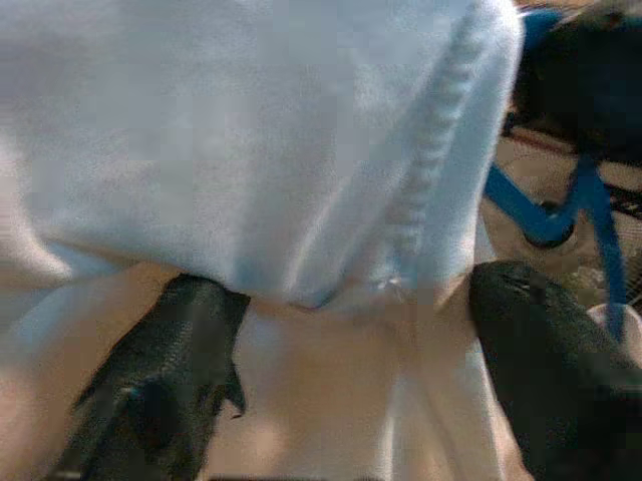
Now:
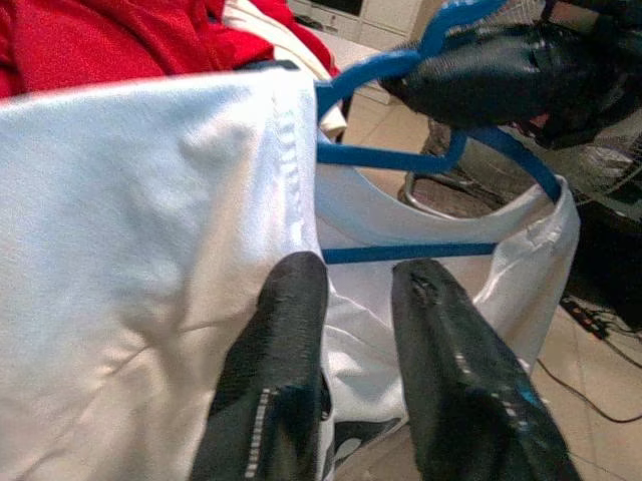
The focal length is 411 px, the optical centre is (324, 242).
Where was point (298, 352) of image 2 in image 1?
on the gripper
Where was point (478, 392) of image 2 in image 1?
on the gripper
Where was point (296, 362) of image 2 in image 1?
on the gripper
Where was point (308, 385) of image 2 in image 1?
on the gripper
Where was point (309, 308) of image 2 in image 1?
on the gripper
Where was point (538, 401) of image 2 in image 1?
on the gripper
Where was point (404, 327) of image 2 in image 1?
on the gripper
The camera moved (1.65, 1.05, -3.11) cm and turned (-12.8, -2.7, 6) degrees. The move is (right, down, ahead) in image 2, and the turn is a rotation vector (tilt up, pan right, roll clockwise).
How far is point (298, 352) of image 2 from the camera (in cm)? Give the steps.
Same point in image 1: it moves with the camera, so can't triangulate
Depth by eye ~ 6.5 cm
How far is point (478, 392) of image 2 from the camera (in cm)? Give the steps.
Same point in image 1: it moves with the camera, so can't triangulate
Depth by eye ~ 5.9 cm
